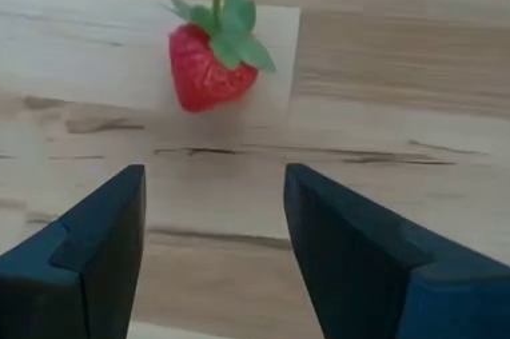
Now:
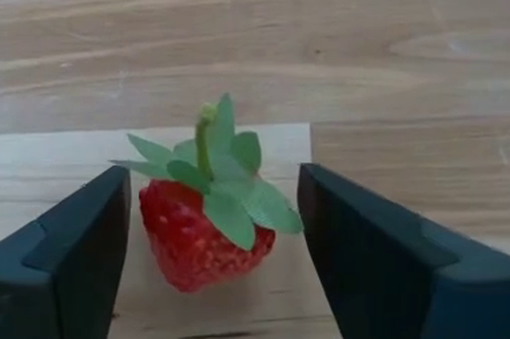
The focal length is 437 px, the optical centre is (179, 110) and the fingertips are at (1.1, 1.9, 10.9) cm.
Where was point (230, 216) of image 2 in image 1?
[226, 52]
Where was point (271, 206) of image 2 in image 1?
[256, 54]
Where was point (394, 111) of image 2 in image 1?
[366, 7]
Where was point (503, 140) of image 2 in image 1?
[447, 40]
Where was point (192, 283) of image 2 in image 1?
[194, 102]
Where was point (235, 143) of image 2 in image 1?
[241, 7]
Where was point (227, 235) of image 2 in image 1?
[223, 63]
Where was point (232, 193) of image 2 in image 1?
[231, 41]
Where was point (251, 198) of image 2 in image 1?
[244, 46]
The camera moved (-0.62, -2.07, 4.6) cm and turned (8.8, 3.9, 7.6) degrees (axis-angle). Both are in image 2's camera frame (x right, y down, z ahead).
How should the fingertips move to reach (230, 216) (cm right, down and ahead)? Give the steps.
Match in image 1: (226, 52)
Lens distortion: small
With the camera's turn undone = (226, 52) rotated by (-8.8, -3.9, -7.6) degrees = (192, 116)
Shift in y = 116 − 216 = -100 px
Pixels from centre = 116 − 110 = 6 px
Depth = (focal length × move down − pixels from centre × move ahead) / shift = (437 × (-2.07) − 6 × 4.6) / (-100) = (-904.59 − 27.6) / (-100) = -932.19 / (-100) = 9.3 cm
Right of the camera = (x − centre x) × depth / focal length = (230 − 179) × 9.3 / 437 = 1.1 cm
Down from the camera = (y − centre y) × depth / focal length = (216 − 110) × 9.3 / 437 = 2.3 cm
From the fingertips = (right, down, depth) − fingertips = (1.1, 2.3, 9.3) − (1.1, 1.9, 10.9) = (0.0, 0.4, -1.6) cm
Is that point where the fingertips would close? yes
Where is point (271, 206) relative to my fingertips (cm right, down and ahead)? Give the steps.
Match in image 1: (256, 54)
Lens distortion: small
With the camera's turn undone = (256, 54) rotated by (-8.8, -3.9, -7.6) degrees = (222, 114)
Shift in y = 114 − 206 = -92 px
Pixels from centre = 114 − 110 = 4 px
Depth = (focal length × move down − pixels from centre × move ahead) / shift = (437 × (-2.07) − 4 × 4.6) / (-92) = (-904.59 − 18.4) / (-92) = -922.99 / (-92) = 10.0 cm
Right of the camera = (x − centre x) × depth / focal length = (271 − 179) × 10.0 / 437 = 2.1 cm
Down from the camera = (y − centre y) × depth / focal length = (206 − 110) × 10.0 / 437 = 2.2 cm
From the fingertips = (right, down, depth) − fingertips = (2.1, 2.2, 10.0) − (1.1, 1.9, 10.9) = (1.0, 0.3, -0.9) cm
Is that point where the fingertips would close? yes
